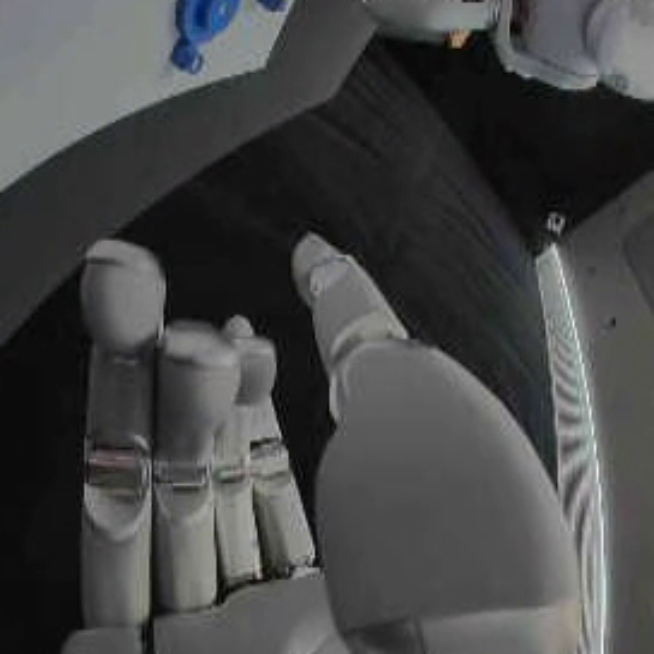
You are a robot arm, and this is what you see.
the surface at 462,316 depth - 1.3 meters
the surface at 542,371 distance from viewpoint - 1.7 meters
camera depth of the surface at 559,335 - 1.9 meters
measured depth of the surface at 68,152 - 0.2 meters
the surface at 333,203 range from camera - 1.1 meters
